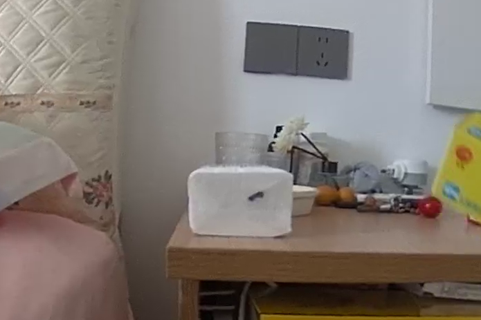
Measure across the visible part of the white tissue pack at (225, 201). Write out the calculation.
Physical size ≈ 8.8 cm
Edges: (188, 201), (292, 201)
Size in the image = 292 − 188 = 104 px
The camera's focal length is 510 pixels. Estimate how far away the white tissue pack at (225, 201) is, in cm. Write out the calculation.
Distance = focal length × physical size ÷ size in the image = 510 × 8.8 ÷ 104 = 43.2 cm
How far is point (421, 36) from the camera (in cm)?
83.1
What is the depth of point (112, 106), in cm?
67.4
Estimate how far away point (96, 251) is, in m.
0.561
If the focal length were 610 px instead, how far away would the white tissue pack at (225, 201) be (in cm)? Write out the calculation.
Distance = focal length × physical size ÷ size in the image = 610 × 8.8 ÷ 104 = 51.6 cm
